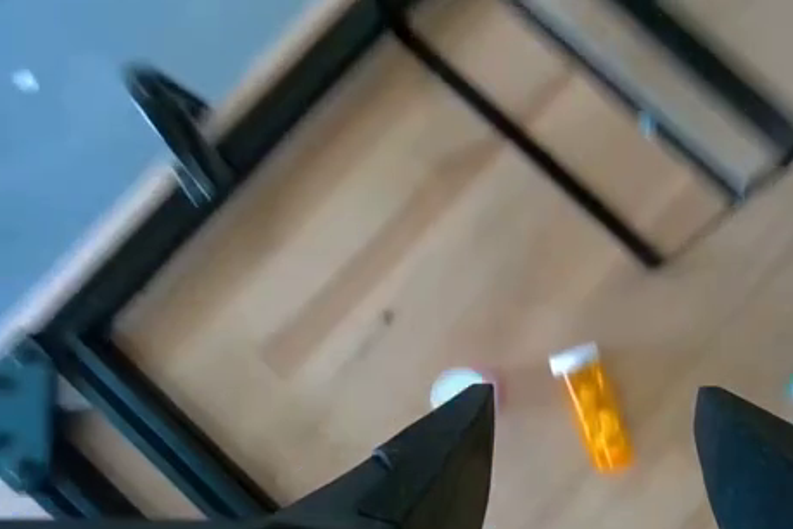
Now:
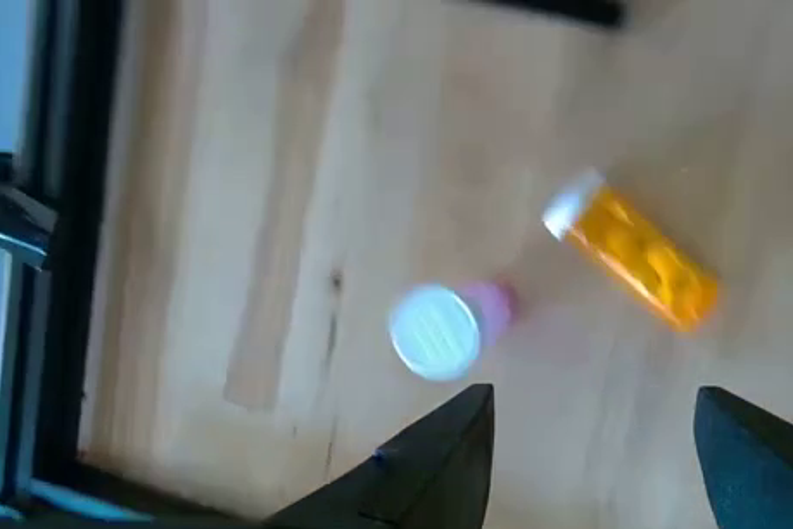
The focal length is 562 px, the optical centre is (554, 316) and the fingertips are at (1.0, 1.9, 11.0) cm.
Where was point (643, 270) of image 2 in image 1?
[593, 421]
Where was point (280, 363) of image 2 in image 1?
[315, 349]
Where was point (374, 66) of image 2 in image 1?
[492, 204]
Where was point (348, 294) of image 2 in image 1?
[393, 331]
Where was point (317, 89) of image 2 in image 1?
[447, 195]
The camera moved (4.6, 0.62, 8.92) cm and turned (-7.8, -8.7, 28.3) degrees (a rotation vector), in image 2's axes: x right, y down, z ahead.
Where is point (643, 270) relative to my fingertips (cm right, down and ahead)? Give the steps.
Match in image 1: (593, 421)
Lens distortion: small
With the camera's turn undone = (593, 421) rotated by (7.8, 8.7, -28.3) degrees = (704, 296)
Parallax in x = 704 − 643 = 61 px
Pixels from centre = 704 − 554 = 150 px
Depth = (focal length × move right − pixels from centre × move ahead) / parallax = (562 × 4.6 − 150 × 8.92) / 61 = (2585.2 − 1338) / 61 = 1247.2 / 61 = 20.4 cm
Right of the camera = (x − centre x) × depth / focal length = (643 − 554) × 20.4 / 562 = 3.2 cm
Down from the camera = (y − centre y) × depth / focal length = (270 − 316) × 20.4 / 562 = -1.7 cm
From the fingertips = (right, down, depth) − fingertips = (3.2, -1.7, 20.4) − (1.0, 1.9, 11.0) = (2.2, -3.6, 9.4) cm
If I closed now, would that point be between the fingertips? no
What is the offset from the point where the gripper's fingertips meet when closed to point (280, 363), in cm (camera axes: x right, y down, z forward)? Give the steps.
Match in image 1: (315, 349)
Lens distortion: small
With the camera's turn undone = (315, 349) rotated by (7.8, 8.7, -28.3) degrees = (432, 359)
Parallax in x = 432 − 280 = 152 px
Pixels from centre = 432 − 554 = -122 px
Depth = (focal length × move right − pixels from centre × move ahead) / parallax = (562 × 4.6 − (-122) × 8.92) / 152 = (2585.2 − (-1088.24)) / 152 = 3673.44 / 152 = 24.2 cm
Right of the camera = (x − centre x) × depth / focal length = (280 − 554) × 24.2 / 562 = -11.8 cm
Down from the camera = (y − centre y) × depth / focal length = (363 − 316) × 24.2 / 562 = 2.0 cm
From the fingertips = (right, down, depth) − fingertips = (-11.8, 2.0, 24.2) − (1.0, 1.9, 11.0) = (-12.8, 0.1, 13.2) cm
If I closed now, would that point be between the fingertips? no
